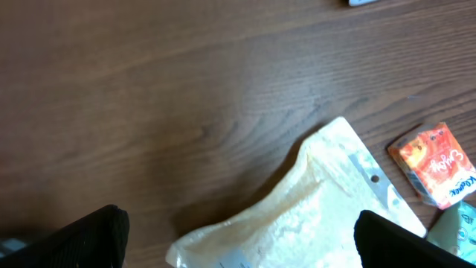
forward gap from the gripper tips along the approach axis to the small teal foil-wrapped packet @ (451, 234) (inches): 3.9
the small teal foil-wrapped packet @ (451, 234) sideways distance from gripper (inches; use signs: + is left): -8.4
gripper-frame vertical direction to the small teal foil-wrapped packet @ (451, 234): down
